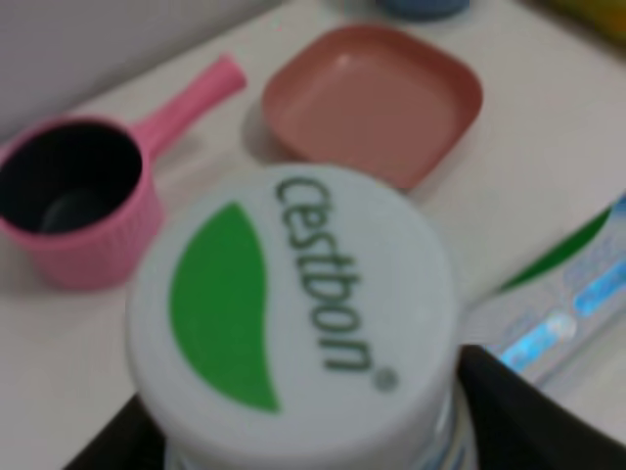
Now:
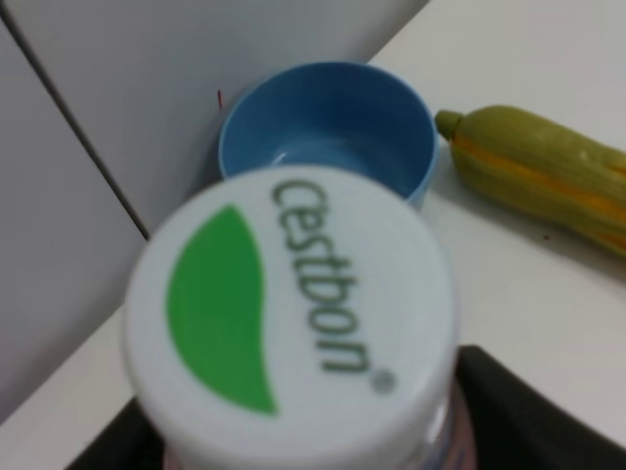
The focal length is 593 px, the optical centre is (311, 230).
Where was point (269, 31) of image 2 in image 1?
out of view
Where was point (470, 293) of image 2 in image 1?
[508, 54]
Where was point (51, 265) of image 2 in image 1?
out of view
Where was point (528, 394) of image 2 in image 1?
on the gripper
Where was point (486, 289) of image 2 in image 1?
[519, 54]
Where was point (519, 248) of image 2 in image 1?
[546, 38]
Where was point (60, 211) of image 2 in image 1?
out of view
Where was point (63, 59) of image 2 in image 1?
out of view
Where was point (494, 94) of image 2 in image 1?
out of view
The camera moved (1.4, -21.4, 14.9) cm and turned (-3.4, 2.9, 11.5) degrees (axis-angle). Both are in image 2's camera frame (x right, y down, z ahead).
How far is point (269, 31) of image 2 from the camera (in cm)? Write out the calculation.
Match in image 1: out of view, so can't triangulate
Estimated depth ≈ 30.5 cm
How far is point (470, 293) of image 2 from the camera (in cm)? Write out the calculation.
Match in image 1: (508, 54)
Lens distortion: small
With the camera's turn undone = (508, 54) rotated by (3.4, -2.9, -11.5) degrees = (437, -15)
Parallax in y = -15 - 293 = -308 px
Pixels from centre = -15 - 230 = -245 px
Depth = (focal length * move down - pixels from centre * move ahead) / parallax = (593 * (-21.4) - (-245) * 14.9) / (-308) = (-12690.2 - (-3650.5)) / (-308) = -9039.7 / (-308) = 29.3 cm
